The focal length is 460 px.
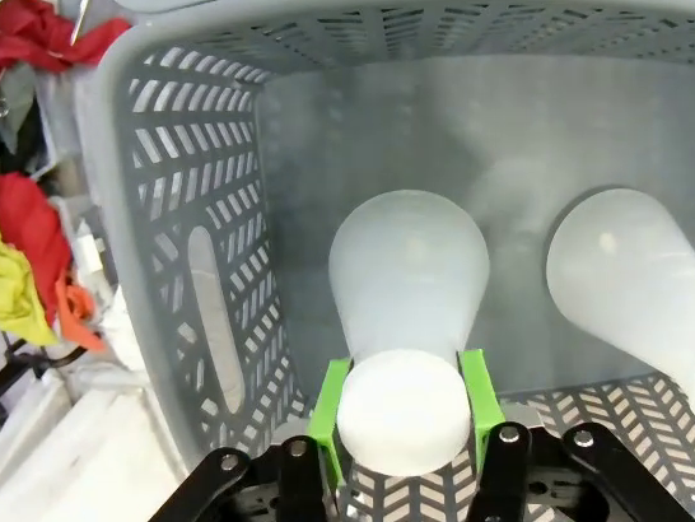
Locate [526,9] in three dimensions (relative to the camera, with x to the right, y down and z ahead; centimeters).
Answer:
(5.1, -7.3, 11.3)

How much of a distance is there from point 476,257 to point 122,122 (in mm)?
158

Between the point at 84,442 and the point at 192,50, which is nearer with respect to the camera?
the point at 192,50

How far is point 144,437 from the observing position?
4.522ft

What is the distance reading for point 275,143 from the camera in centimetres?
23.8

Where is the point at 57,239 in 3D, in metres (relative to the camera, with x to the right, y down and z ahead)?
(-0.781, -0.055, 1.077)

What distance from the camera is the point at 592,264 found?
203mm

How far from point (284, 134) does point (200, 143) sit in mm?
69

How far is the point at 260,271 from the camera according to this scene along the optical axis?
0.777 ft

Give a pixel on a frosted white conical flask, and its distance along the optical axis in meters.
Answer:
(407, 289), 0.164 meters

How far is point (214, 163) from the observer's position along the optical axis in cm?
18.8

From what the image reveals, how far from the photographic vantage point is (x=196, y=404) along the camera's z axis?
6.44 inches

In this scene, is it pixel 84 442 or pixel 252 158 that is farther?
pixel 84 442

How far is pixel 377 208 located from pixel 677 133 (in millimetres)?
180

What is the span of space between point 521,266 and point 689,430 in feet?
0.486

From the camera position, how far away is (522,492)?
8.0 cm

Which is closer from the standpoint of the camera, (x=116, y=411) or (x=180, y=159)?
(x=180, y=159)

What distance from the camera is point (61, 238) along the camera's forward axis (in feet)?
3.565
